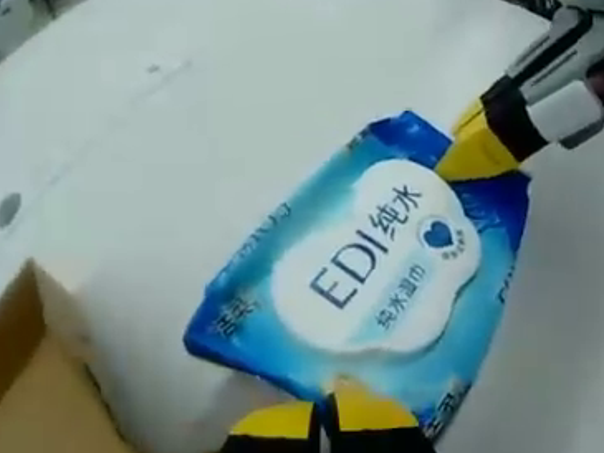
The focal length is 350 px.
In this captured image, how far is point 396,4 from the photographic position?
1.278 feet

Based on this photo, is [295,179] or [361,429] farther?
[295,179]

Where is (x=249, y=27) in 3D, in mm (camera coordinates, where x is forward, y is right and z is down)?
(364, -66, -236)

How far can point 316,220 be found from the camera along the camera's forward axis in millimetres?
163

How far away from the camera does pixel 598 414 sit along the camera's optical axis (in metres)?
0.129

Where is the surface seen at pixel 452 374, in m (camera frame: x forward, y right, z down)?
(0.128, 0.063, 0.062)

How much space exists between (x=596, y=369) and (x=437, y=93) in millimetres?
253

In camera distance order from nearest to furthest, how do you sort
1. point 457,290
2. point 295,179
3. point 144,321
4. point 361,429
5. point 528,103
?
1. point 361,429
2. point 528,103
3. point 457,290
4. point 144,321
5. point 295,179

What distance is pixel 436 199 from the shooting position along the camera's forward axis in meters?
0.166

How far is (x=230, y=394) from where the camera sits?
0.531 feet

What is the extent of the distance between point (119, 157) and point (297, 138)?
0.486 ft

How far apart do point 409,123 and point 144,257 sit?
182 millimetres

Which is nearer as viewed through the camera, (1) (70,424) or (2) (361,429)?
(2) (361,429)

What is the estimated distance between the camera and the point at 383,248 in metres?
0.153

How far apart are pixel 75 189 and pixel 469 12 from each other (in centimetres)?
51.7

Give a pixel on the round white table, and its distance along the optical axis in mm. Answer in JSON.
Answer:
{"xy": [282, 78], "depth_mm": 296}

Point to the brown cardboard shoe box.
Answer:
(15, 442)

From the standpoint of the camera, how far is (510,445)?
0.132 metres

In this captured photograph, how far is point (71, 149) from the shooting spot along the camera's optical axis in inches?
10.83
